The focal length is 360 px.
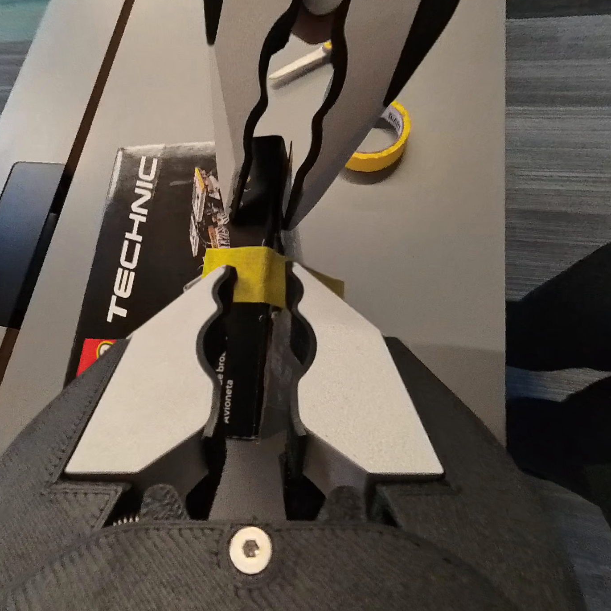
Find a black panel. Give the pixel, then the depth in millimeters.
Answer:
(10, 243), 464 millimeters

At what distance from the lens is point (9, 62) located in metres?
1.60

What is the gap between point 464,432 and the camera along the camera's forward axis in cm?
7.6

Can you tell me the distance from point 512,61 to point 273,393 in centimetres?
173.0

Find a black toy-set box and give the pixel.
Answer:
(135, 243)

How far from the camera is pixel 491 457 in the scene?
0.07 metres

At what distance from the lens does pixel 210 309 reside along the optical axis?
10.3cm

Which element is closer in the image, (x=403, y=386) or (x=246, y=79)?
(x=403, y=386)

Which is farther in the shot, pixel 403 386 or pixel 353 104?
pixel 353 104

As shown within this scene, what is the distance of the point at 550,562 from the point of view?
0.06 metres

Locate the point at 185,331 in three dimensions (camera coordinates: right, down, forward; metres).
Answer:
(-0.034, 0.007, 0.094)

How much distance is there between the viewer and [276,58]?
0.53 metres

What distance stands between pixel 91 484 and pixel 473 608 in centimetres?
5.9

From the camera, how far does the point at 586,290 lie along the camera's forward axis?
1.711 feet

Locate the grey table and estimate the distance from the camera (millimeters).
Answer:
[413, 289], 424 millimeters

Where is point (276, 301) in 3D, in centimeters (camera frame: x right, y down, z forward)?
(-1.5, -0.2, 15.6)

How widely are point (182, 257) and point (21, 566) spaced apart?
0.13m

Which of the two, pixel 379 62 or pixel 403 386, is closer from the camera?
pixel 403 386

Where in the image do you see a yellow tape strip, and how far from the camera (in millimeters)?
(251, 276), 152 millimeters

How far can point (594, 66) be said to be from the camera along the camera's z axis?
4.537 ft

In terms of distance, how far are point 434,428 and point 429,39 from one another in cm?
14.2

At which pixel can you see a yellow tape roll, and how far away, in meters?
(385, 146), 0.477 meters
